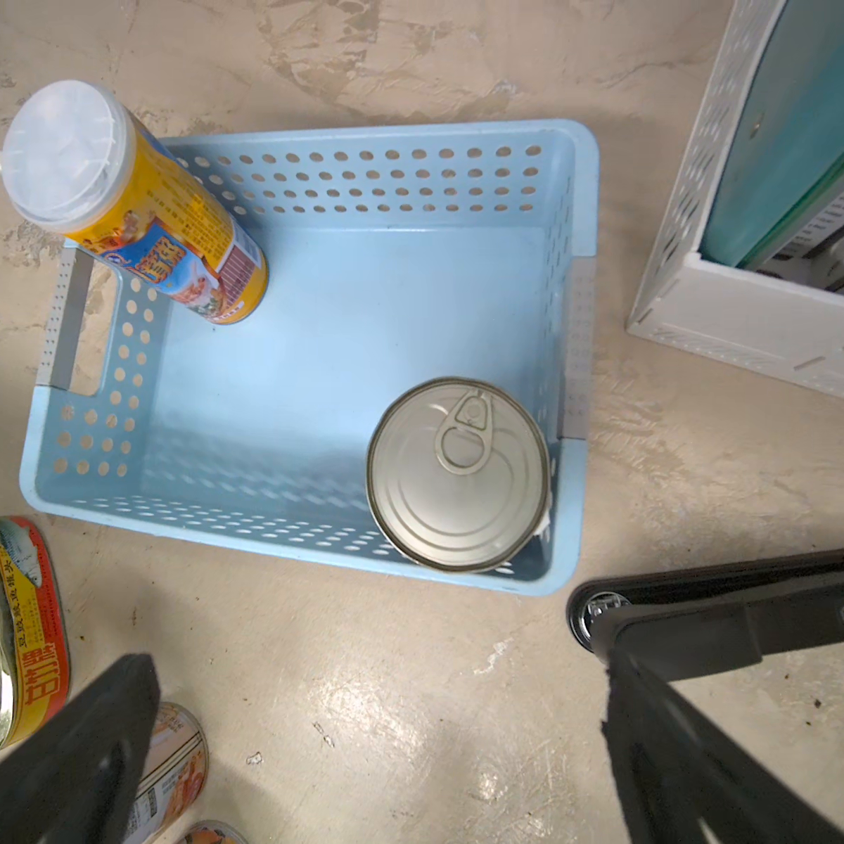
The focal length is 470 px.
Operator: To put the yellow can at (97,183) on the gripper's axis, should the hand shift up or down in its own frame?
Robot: The gripper should go up.
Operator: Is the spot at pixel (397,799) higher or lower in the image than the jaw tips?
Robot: In the image, the spot at pixel (397,799) appears lower than the jaw tips.
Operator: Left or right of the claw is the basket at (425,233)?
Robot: I'm going with right.
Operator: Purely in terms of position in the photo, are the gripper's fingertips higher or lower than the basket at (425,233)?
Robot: In the photo, the gripper's fingertips appear lower than the basket at (425,233).
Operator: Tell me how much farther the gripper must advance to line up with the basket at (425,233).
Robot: 29 cm along the approach axis.
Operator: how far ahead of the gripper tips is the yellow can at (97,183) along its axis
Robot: Close to 17 cm.
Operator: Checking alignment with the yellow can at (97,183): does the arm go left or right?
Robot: Should be left.
